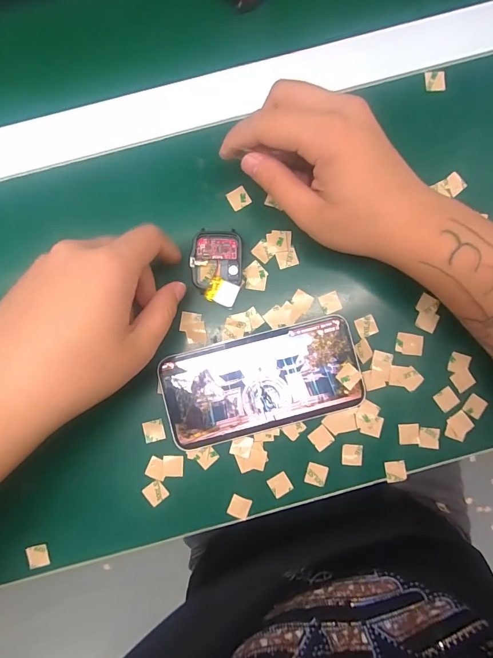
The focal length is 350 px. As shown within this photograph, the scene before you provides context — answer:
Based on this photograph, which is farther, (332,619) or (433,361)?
(433,361)

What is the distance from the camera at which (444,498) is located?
1.429 feet

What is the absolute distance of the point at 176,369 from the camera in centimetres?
25.6

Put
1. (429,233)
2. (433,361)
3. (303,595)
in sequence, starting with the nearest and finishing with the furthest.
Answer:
(429,233) < (303,595) < (433,361)

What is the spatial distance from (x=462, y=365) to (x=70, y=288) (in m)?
0.274

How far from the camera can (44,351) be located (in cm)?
16.8

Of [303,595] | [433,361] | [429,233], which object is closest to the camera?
[429,233]

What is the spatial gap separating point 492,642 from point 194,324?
0.833 feet

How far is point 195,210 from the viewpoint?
0.891 feet

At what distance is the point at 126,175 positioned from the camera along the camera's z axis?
27.3cm

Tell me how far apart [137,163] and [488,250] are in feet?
0.831

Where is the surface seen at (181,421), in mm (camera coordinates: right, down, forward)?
(-48, 68, 254)

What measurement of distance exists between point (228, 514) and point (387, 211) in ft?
0.781

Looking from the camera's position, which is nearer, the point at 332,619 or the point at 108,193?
the point at 332,619

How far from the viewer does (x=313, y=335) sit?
0.849 ft

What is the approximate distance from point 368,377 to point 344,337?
3.7 cm

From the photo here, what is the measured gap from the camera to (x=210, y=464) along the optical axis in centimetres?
26.2

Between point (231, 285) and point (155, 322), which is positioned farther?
point (231, 285)

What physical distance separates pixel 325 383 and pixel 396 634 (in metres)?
0.156

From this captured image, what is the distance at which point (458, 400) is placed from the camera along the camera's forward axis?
0.869 feet

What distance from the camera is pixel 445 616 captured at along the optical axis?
208mm

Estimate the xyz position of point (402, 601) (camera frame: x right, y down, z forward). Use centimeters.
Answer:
(10.2, 17.9, 22.8)

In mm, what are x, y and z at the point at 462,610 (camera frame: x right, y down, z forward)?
(129, 168, 207)
